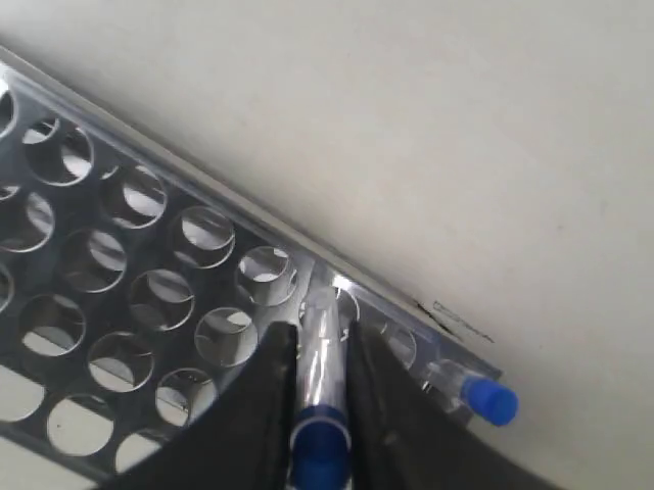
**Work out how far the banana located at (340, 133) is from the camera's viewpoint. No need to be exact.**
I can't answer that: there isn't a banana in the photo.

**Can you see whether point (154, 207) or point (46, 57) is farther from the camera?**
point (46, 57)

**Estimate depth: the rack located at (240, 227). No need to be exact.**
about 7 inches

